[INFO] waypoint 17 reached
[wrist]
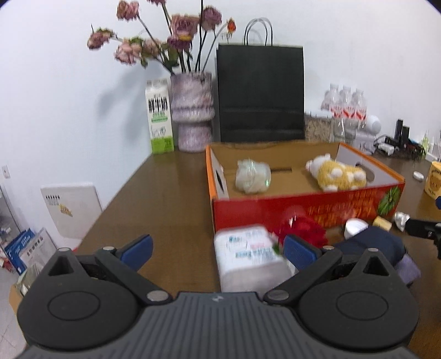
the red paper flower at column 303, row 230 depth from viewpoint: 180 millimetres
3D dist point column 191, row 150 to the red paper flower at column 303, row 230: 488 millimetres
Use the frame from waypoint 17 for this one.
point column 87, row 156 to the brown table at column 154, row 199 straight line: 593 millimetres
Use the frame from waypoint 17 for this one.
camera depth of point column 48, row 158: 748 millimetres
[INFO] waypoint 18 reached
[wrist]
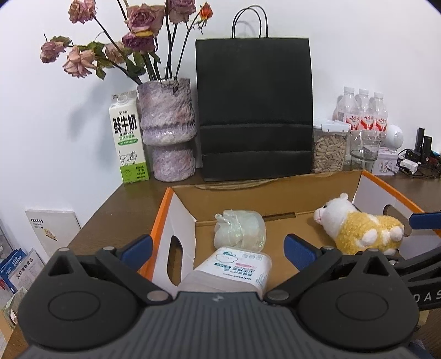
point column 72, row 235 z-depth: 730 millimetres
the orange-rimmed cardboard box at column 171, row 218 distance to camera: 239 millimetres
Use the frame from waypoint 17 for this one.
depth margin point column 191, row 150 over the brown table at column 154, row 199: 239 millimetres
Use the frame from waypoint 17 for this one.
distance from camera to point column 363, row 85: 586 millimetres
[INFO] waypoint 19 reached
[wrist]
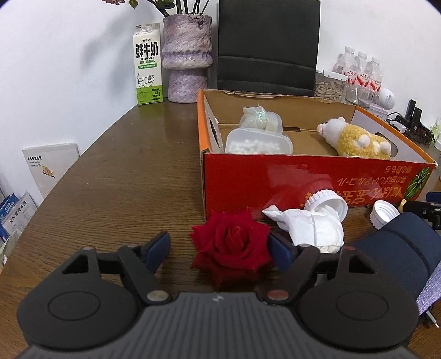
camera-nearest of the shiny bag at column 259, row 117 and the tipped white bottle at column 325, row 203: The tipped white bottle
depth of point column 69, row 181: 229 millimetres
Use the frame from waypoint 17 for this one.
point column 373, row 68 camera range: 545 millimetres
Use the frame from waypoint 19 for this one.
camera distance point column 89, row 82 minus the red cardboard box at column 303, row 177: 393 millimetres
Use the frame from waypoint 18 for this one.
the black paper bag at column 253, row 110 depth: 413 millimetres
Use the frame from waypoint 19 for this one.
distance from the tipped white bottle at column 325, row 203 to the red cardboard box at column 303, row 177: 32 millimetres
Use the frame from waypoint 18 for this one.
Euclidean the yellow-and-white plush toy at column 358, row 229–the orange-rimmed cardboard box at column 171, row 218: 220 millimetres
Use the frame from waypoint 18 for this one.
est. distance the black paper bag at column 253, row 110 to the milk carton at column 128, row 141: 304 millimetres
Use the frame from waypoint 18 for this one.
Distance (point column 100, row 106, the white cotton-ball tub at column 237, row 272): 604 millimetres
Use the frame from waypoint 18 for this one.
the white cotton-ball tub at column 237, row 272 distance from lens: 160 millimetres
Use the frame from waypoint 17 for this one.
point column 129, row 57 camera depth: 396 millimetres
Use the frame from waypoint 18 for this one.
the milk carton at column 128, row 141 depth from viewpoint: 463 millimetres
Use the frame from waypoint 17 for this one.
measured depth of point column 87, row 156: 744 millimetres
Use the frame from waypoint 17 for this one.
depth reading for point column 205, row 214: 326 millimetres
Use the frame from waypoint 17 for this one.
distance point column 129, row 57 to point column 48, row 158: 733 millimetres
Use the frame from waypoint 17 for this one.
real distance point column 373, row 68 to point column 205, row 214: 849 millimetres
